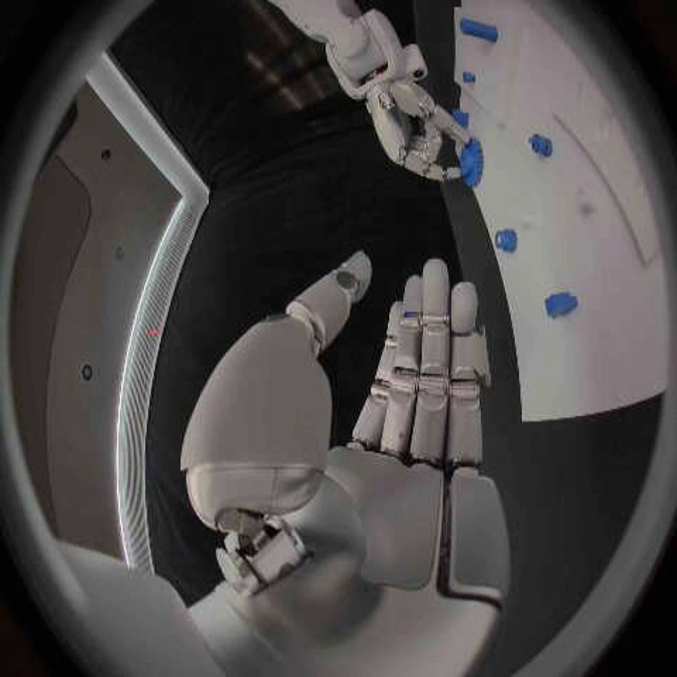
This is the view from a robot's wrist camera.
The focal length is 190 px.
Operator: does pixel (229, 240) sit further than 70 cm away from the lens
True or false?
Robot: true
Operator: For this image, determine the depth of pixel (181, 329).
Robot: 99.5 cm
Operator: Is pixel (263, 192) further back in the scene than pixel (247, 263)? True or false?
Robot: true
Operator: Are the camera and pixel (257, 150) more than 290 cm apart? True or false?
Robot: false
